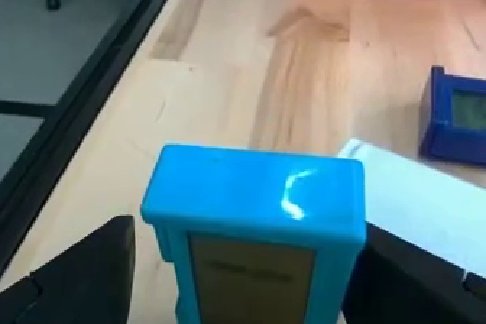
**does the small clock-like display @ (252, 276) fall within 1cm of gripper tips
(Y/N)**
N.

